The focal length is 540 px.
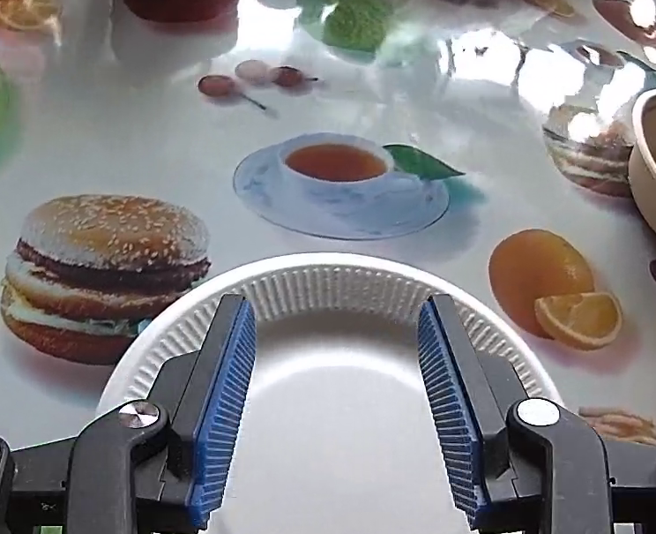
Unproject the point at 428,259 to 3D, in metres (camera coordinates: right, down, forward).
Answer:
(0.049, -0.003, 0.260)

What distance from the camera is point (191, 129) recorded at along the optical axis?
271 mm

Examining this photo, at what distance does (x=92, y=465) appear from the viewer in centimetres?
7.1

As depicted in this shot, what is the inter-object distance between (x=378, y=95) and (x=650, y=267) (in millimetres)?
197

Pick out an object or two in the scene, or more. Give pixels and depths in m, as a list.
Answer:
- bench (158,73): 0.286 m

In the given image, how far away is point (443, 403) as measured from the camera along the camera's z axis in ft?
0.316

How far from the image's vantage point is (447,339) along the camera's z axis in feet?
0.342

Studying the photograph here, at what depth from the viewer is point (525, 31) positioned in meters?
0.393

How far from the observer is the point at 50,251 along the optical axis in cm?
22.1

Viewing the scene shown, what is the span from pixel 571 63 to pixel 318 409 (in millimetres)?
341

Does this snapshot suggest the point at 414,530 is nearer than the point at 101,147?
Yes

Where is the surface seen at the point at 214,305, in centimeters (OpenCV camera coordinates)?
(-4.2, 1.5, 20.2)

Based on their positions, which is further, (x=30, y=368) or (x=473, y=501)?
(x=30, y=368)

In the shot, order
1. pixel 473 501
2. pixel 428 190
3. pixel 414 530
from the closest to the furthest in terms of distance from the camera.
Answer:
1. pixel 473 501
2. pixel 414 530
3. pixel 428 190

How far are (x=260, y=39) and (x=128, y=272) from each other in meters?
0.178

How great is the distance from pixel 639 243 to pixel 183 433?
30.4cm

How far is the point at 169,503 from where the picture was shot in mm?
71

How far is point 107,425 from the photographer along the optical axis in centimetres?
8.1
